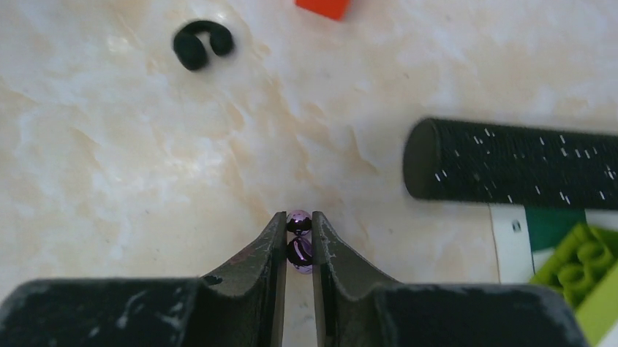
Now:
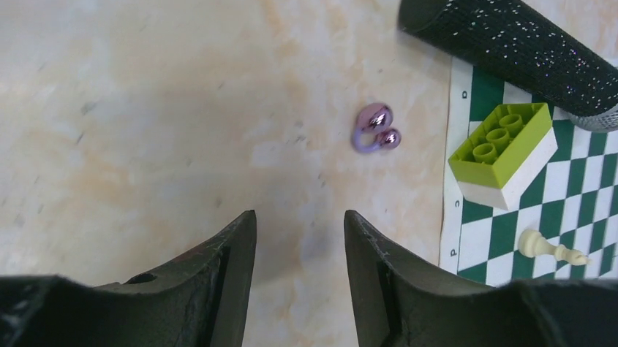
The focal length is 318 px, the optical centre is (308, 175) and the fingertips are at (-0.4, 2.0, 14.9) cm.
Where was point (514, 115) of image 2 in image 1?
[600, 245]
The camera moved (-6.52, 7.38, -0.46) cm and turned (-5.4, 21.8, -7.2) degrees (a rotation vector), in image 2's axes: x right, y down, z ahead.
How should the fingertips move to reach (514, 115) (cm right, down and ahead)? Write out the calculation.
In image 1: (600, 245)
Lens distortion: small
With the camera's turn undone = (600, 245) rotated by (5.4, -21.8, 7.2) degrees = (420, 224)
Disparity in y = 224 - 115 = 109 px
Pixels from centre = 224 - 175 = 49 px
Depth = (focal length * move down - pixels from centre * move ahead) / disparity = (318 * 7.38 - 49 * (-0.46)) / 109 = (2346.84 - (-22.54)) / 109 = 2369.38 / 109 = 21.7 cm
Right of the camera ~ 14.2 cm
Down from the camera ~ -4.2 cm
From the fingertips = (right, down, depth) - fingertips = (14.2, -4.2, 21.7) - (-0.4, 2.0, 14.9) = (14.6, -6.2, 6.8) cm
Between the fingers? no
